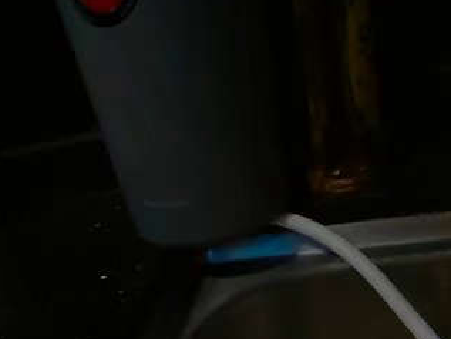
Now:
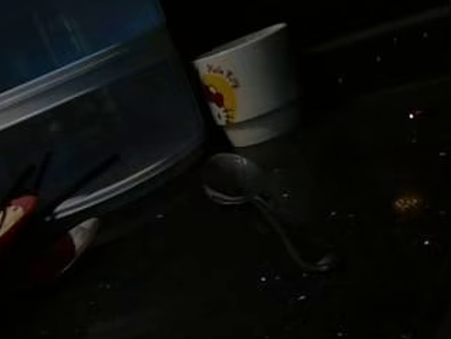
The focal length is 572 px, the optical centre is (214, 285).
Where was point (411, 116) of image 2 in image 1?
[91, 229]
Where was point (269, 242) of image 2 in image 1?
out of view
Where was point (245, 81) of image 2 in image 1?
out of view
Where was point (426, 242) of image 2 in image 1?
out of view
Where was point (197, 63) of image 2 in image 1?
out of view
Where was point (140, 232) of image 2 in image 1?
out of view
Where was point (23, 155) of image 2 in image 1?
out of view
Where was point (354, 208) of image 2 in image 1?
out of view
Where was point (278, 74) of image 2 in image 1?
out of view
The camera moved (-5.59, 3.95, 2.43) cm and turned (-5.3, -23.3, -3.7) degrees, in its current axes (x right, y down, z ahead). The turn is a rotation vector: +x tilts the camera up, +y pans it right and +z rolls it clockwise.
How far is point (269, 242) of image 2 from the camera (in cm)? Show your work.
In image 1: out of view, so can't triangulate
Depth by eye ≈ 31.9 cm
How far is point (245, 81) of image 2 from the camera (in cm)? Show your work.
In image 1: out of view, so can't triangulate
Depth by eye ≈ 48.9 cm
